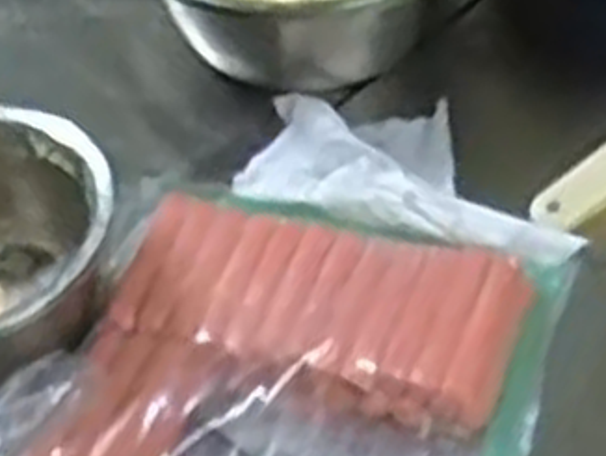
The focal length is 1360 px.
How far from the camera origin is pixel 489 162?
1159 millimetres

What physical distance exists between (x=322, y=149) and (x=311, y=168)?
1.5 cm

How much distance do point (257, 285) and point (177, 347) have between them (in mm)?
61

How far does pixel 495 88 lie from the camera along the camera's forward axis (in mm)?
1143

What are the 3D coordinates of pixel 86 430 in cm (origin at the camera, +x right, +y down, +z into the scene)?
(-11.6, 10.8, 72.5)

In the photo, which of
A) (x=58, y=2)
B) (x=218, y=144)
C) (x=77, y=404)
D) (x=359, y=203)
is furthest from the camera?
(x=58, y=2)

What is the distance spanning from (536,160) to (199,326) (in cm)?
46.5

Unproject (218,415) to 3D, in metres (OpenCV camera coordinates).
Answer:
(-0.047, 0.104, 0.749)

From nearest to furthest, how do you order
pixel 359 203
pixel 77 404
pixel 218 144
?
pixel 77 404
pixel 359 203
pixel 218 144

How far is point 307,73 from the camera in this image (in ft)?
3.17

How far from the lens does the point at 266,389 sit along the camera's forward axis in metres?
0.75

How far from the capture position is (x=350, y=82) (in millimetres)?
960

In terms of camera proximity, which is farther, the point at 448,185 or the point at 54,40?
the point at 54,40

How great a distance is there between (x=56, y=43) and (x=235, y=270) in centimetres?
31.7

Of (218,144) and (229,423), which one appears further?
(218,144)

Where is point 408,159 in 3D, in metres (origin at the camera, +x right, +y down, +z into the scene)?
(0.071, -0.047, 0.922)

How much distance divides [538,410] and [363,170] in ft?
0.69

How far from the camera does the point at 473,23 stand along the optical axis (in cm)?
113.0

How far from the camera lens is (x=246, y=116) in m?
0.97

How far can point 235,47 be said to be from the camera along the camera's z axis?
96.8 centimetres

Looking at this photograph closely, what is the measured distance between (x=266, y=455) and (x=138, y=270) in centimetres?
14.1

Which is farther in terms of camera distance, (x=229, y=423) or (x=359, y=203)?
(x=359, y=203)

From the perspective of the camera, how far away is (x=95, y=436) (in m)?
0.73
